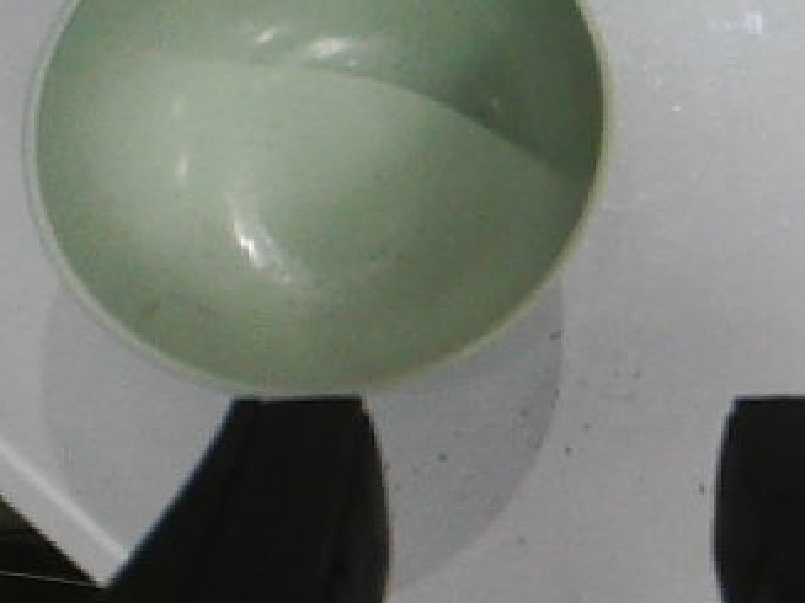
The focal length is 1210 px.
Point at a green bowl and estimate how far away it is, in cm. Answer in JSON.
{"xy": [318, 124], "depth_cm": 32.9}
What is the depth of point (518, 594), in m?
0.30
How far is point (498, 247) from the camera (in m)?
0.31
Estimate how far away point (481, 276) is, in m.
0.30
